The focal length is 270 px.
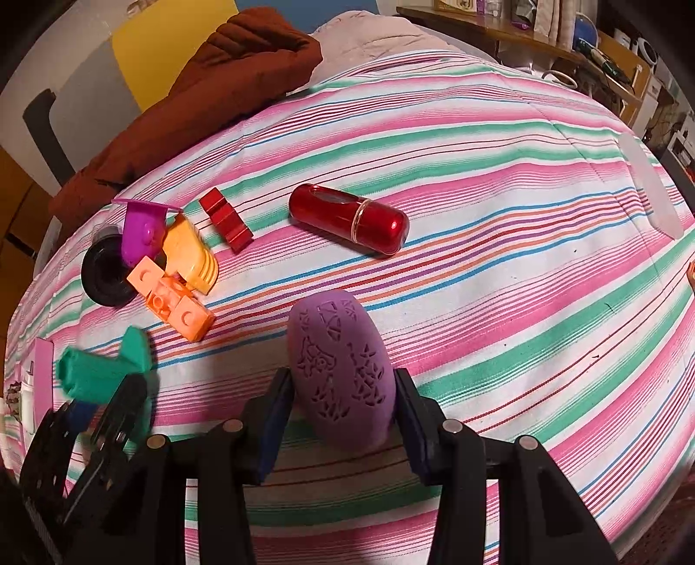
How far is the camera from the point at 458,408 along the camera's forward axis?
0.110 m

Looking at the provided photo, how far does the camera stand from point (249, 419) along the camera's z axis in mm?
79

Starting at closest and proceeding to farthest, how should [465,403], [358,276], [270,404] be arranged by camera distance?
[270,404]
[465,403]
[358,276]

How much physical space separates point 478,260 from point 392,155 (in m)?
0.104

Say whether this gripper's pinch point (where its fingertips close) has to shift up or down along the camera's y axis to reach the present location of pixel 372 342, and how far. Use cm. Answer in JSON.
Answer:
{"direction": "up", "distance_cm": 2.1}

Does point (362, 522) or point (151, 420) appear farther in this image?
point (151, 420)

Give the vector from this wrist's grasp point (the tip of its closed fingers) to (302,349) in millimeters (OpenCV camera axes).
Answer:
(-17, -18, -23)

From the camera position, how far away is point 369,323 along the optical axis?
0.110 m

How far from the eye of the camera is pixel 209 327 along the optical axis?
5.76 inches

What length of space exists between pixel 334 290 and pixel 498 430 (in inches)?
4.15

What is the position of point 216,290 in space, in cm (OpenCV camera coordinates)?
(-8.1, -0.8, 15.9)

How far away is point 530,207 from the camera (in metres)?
0.141

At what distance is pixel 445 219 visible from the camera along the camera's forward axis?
150 millimetres

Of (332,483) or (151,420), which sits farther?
(151,420)

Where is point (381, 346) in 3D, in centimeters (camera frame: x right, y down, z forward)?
(1.6, 1.7, 10.5)

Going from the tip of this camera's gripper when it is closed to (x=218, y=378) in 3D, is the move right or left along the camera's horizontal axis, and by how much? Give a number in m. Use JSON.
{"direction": "left", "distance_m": 0.071}

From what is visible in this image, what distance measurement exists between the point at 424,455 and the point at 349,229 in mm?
114

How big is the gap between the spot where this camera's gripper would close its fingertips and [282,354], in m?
0.035

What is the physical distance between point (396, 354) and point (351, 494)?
0.074 metres

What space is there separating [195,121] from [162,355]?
246 mm

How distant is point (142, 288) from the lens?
125 mm

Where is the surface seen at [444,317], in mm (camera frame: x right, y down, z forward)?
(52, 7, 128)

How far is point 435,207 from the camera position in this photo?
0.154 metres

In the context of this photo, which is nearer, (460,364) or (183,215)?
(460,364)

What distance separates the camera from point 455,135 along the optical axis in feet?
0.577

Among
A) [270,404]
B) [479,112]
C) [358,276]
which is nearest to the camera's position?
[270,404]

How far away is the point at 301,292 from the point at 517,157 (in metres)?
0.200
